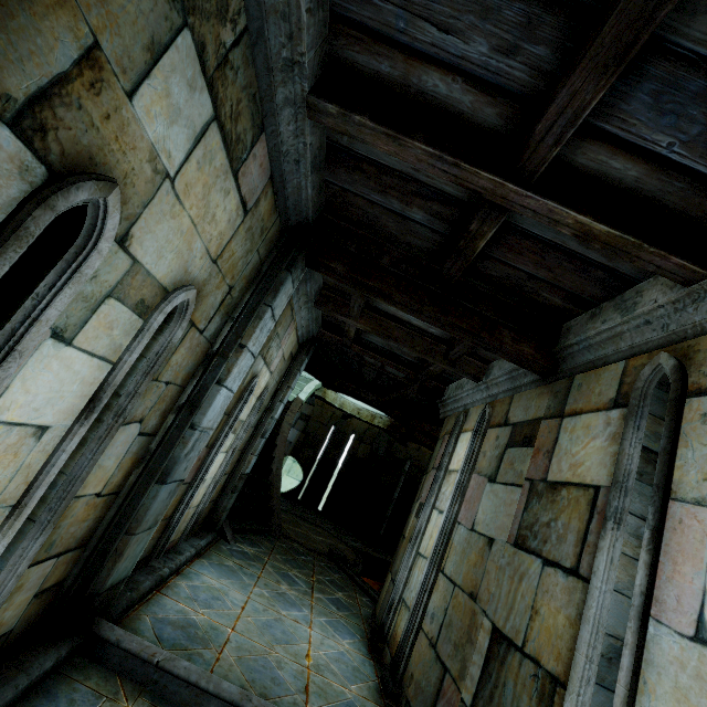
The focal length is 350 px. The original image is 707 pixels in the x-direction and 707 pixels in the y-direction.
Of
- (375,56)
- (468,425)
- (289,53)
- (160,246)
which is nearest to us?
(160,246)

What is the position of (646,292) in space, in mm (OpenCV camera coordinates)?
(2308, -482, 2781)

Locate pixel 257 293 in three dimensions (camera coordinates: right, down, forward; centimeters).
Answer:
(-94, -59, 348)

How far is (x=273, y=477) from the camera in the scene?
362 inches

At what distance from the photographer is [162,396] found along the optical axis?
107 inches

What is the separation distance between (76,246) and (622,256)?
10.3 feet

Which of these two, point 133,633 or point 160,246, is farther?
point 133,633

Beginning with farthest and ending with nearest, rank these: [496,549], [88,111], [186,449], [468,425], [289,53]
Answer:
[468,425] → [496,549] → [186,449] → [289,53] → [88,111]

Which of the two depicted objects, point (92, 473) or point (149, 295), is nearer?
point (149, 295)

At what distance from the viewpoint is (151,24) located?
1342mm

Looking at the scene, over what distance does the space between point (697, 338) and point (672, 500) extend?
1.11 meters

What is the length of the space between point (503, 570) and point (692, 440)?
1.94 metres

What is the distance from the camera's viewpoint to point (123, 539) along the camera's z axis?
2855mm

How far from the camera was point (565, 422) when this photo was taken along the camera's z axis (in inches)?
131

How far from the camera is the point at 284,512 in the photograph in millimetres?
11562

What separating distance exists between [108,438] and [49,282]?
1172 mm

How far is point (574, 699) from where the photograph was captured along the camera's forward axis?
2014mm

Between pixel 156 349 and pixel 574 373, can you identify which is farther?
pixel 574 373

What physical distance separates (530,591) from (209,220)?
3601mm

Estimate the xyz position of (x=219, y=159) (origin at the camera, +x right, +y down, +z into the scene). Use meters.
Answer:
(-0.79, -1.14, 2.08)

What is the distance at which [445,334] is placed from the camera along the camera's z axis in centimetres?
521

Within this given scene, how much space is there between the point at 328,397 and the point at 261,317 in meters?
9.22

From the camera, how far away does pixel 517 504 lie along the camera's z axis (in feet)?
11.3
